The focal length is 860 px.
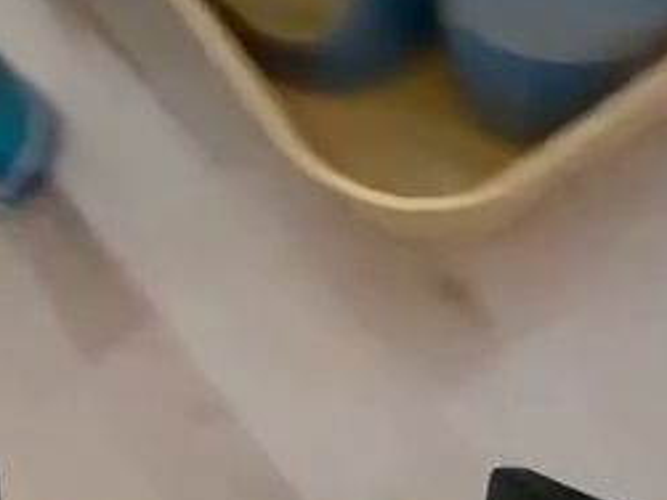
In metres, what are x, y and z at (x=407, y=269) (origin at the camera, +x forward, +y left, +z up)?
(0.263, -0.021, -0.006)

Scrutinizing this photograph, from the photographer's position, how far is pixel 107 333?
271 millimetres

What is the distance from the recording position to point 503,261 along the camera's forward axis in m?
0.260

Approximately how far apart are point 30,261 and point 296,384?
10.1cm

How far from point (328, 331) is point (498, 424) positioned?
0.054 m

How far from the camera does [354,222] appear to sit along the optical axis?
269 millimetres

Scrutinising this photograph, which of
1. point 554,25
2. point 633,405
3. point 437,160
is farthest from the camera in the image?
point 437,160

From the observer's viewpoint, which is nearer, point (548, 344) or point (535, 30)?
point (535, 30)

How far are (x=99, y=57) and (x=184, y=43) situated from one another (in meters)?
0.031

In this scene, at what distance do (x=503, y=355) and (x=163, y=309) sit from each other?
0.336ft

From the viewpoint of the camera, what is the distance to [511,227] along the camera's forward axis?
0.262 metres

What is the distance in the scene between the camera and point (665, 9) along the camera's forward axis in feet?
0.619

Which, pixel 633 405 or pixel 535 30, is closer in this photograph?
pixel 535 30

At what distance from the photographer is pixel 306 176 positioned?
275 mm

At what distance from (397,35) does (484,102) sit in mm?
30

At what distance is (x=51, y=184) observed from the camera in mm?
288

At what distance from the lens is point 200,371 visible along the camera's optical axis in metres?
0.263

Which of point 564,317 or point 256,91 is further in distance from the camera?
point 564,317

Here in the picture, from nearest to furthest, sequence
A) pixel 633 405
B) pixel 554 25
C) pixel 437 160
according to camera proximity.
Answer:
pixel 554 25 < pixel 633 405 < pixel 437 160

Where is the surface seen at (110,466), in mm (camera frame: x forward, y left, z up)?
(259, 70, -68)

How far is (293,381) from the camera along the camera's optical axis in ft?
0.849

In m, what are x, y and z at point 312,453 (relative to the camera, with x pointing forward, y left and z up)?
(0.252, 0.007, -0.060)

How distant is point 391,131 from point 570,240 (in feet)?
0.194
